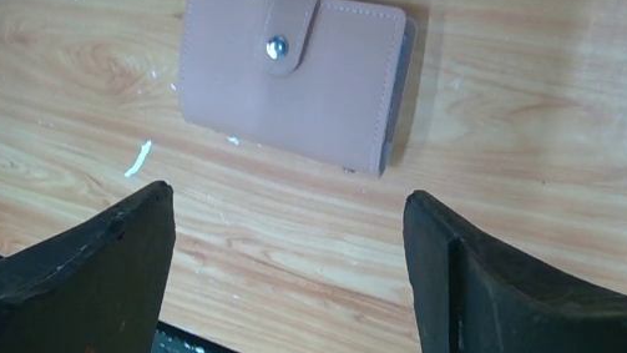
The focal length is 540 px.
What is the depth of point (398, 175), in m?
0.256
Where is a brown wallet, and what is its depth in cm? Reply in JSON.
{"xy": [293, 67], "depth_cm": 23.8}
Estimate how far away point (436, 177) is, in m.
0.249
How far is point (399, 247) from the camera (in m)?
0.266
